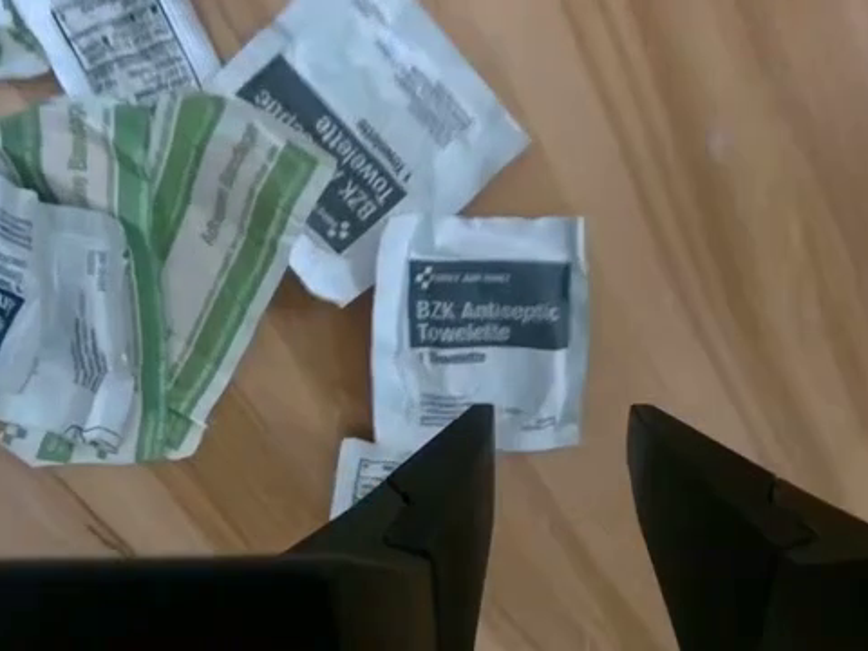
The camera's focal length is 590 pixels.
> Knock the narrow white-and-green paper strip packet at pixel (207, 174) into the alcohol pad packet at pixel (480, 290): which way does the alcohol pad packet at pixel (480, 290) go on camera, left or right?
right
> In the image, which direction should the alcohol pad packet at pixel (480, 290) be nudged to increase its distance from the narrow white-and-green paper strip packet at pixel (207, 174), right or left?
right
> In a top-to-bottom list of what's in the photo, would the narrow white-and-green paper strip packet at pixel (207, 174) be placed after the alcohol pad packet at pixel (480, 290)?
no
